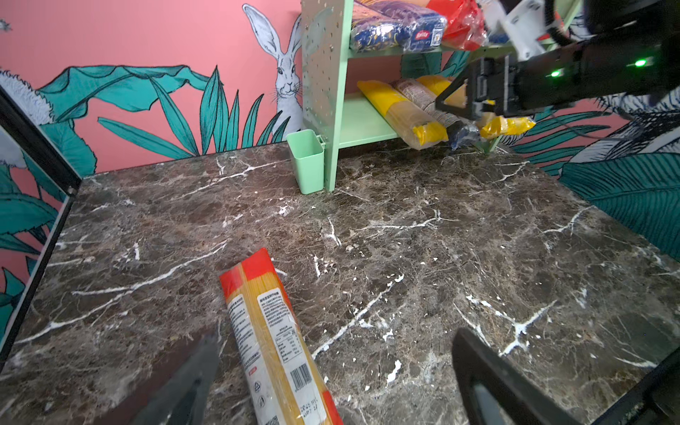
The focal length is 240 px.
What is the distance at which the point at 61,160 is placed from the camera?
1.718 ft

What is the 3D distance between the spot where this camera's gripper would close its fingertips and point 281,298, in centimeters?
27.7

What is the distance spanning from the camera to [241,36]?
525 millimetres

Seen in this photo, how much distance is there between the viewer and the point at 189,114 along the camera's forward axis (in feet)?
1.896

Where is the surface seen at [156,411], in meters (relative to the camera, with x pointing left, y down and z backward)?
(0.046, 0.050, -0.062)

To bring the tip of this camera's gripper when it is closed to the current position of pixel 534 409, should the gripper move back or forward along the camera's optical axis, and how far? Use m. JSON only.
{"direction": "back", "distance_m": 0.034}

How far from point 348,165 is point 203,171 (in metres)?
0.355

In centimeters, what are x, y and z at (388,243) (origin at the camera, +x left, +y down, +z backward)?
(-10.7, 7.0, -46.4)

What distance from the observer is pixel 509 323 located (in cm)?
37.7

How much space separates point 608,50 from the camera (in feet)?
0.728

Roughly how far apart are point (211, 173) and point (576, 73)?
632 mm

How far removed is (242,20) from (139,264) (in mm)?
493

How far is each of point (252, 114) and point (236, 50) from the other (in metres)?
0.141

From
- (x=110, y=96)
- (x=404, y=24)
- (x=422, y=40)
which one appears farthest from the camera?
(x=110, y=96)

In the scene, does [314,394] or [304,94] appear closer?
[314,394]

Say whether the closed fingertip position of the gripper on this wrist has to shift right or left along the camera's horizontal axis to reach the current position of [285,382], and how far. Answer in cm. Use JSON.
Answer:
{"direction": "left", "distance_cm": 5.5}

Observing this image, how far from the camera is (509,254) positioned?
1.521 ft

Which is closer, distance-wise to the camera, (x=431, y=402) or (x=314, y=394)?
(x=314, y=394)

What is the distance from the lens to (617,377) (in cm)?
33.6

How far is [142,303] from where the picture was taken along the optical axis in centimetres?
36.7

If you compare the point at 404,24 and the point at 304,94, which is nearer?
the point at 404,24

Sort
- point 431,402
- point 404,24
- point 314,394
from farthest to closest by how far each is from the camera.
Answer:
point 404,24 → point 431,402 → point 314,394

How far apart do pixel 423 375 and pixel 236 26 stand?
68.9 centimetres

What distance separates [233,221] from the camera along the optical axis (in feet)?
1.580

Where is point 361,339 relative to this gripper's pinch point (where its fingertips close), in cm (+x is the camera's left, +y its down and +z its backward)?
(-4.2, 13.2, -25.5)

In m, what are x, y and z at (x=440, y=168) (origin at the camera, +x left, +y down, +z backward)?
(-0.286, -0.092, -0.636)

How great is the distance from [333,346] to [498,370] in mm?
309
